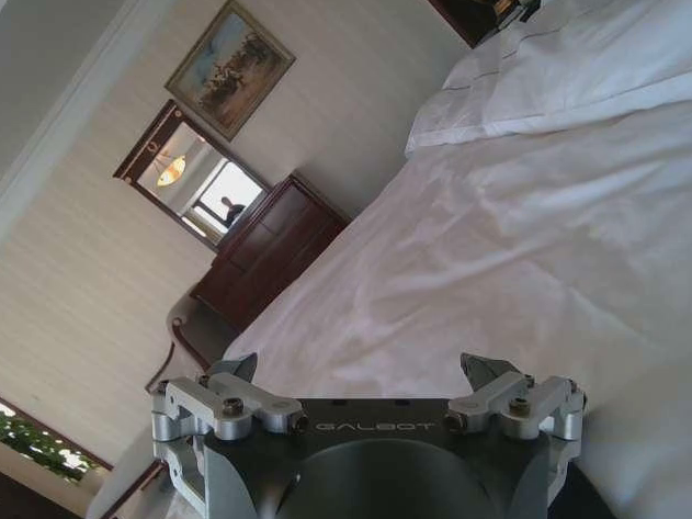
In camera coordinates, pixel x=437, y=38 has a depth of 3.21m.
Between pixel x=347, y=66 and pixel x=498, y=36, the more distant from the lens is pixel x=347, y=66.
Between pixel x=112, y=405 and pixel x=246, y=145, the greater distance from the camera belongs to pixel x=112, y=405.
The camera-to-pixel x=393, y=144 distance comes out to 3.39m.
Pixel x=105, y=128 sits 3.25m from the camera.
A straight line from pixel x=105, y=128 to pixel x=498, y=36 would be 3.02m long.
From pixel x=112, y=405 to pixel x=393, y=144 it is 3.41m.
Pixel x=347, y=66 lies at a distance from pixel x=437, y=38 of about 0.70m.
